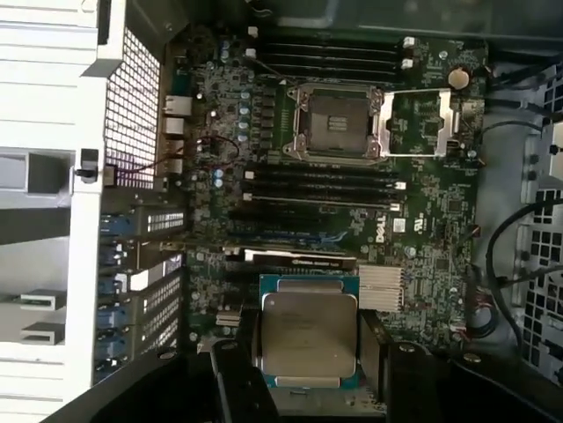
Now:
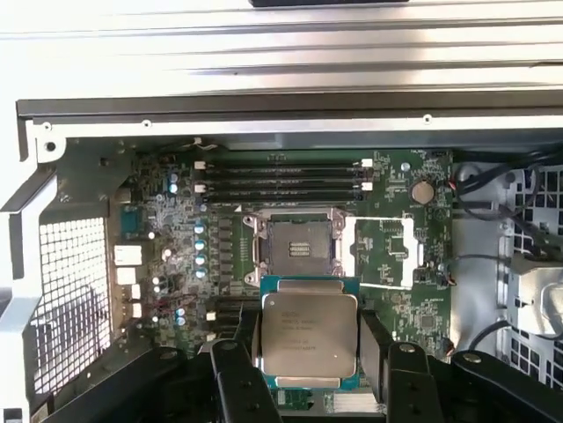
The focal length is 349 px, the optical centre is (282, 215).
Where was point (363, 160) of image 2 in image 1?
[405, 39]
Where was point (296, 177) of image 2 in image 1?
[340, 55]
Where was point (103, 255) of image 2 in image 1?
[156, 97]
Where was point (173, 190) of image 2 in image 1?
[224, 58]
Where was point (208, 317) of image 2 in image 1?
[247, 175]
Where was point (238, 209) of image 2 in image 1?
[283, 82]
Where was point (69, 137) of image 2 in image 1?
out of view
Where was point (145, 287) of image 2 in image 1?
[187, 148]
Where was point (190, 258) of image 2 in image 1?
[232, 125]
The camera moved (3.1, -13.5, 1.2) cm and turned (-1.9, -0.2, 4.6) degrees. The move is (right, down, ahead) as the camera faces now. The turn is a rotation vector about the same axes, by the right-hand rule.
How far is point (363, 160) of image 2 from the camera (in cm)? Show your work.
Same point in image 1: (405, 39)
Lens distortion: small
Corrected for the turn = (405, 39) rotated by (1.9, 0.2, -4.6) degrees = (393, 14)
Parallax in y = 14 - 160 = -146 px
Pixels from centre = 14 - 215 = -201 px
Depth = (focal length * move down - pixels from centre * move ahead) / parallax = (349 * (-13.5) - (-201) * 1.2) / (-146) = (-4711.5 - (-241.2)) / (-146) = -4470.3 / (-146) = 30.6 cm
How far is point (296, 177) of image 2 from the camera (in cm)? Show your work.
Same point in image 1: (340, 55)
Lens distortion: small
Corrected for the turn = (340, 55) rotated by (1.9, 0.2, -4.6) degrees = (328, 36)
Parallax in y = 36 - 177 = -141 px
Pixels from centre = 36 - 215 = -179 px
Depth = (focal length * move down - pixels from centre * move ahead) / parallax = (349 * (-13.5) - (-179) * 1.2) / (-141) = (-4711.5 - (-214.8)) / (-141) = -4496.7 / (-141) = 31.9 cm
